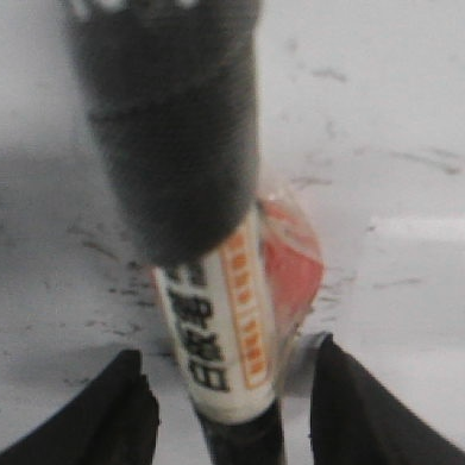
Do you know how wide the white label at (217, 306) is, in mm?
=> 16 mm
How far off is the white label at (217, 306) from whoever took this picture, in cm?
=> 8.4 cm
